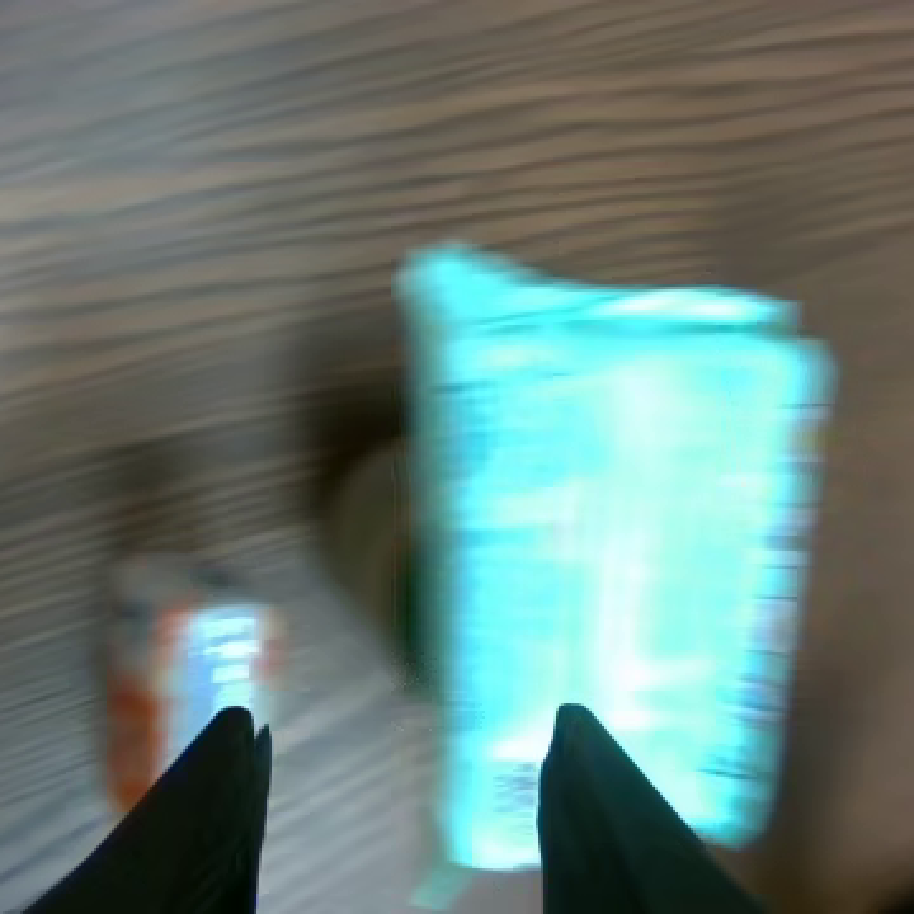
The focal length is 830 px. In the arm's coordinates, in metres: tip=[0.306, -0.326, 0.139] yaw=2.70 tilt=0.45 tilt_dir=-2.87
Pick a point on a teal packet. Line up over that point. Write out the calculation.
Teal packet: at (620, 404)
Where the gripper would land: (209, 494)
Offset right in the image ≈ 0.058 m
Offset up in the image ≈ 0.035 m
Image right, in the arm's axes = (cos(yaw), sin(yaw)) = (cos(2.70), sin(2.70)) = (-0.904, 0.427)
Image up, in the arm's axes = (-sin(yaw), cos(yaw)) = (-0.427, -0.904)
Move = offset right * image right + offset up * image up = 0.058 * (-0.904, 0.427) + 0.035 * (-0.427, -0.904) = (-0.067, -0.007) m
New position = tip + move = (0.306, -0.326) + (-0.067, -0.007) = (0.239, -0.333) m
Distance to move = sqrt((-0.067)^2 + (-0.007)^2) = 0.067 m
Lined up to begin with (within 0.02 m)? 0.067 >= 0.02, so no
